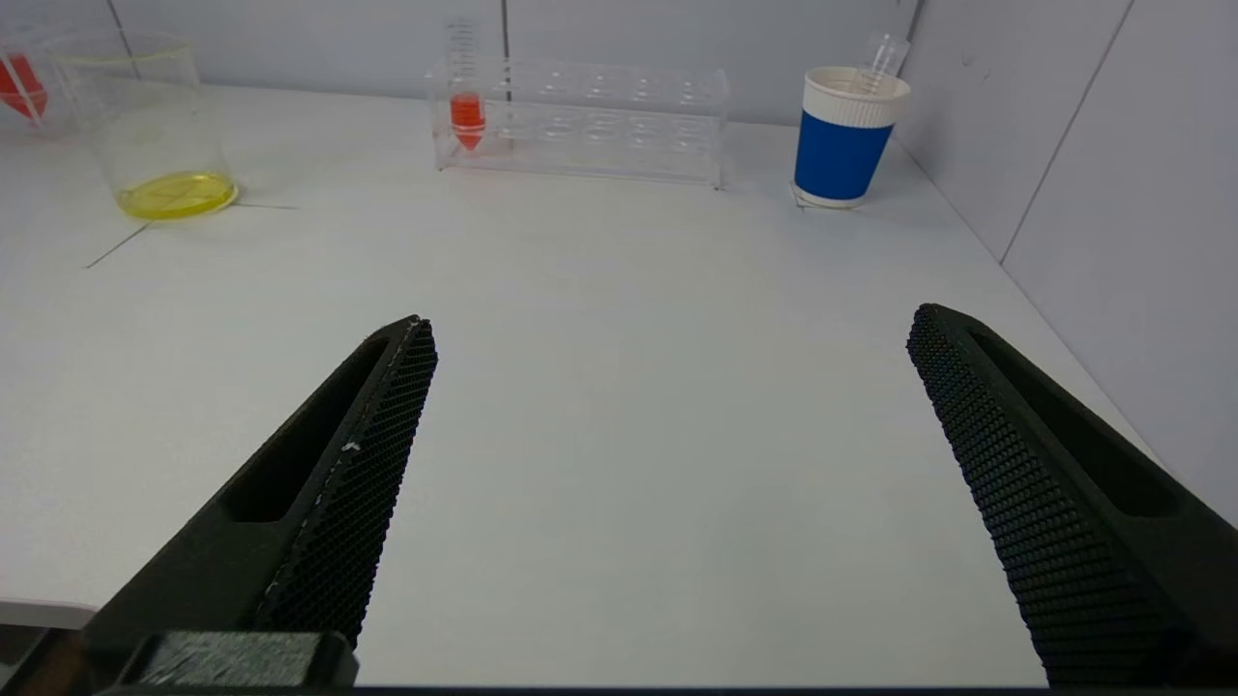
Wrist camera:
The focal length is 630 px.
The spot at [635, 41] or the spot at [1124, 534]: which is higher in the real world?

spot at [1124, 534]

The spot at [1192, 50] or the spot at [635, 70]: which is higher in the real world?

spot at [1192, 50]

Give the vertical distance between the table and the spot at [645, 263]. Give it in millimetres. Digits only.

0

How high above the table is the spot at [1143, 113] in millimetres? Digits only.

122

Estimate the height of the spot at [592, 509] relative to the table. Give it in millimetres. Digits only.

0

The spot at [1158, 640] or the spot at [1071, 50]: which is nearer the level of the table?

spot at [1071, 50]

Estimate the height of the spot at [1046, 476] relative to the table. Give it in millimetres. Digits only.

154

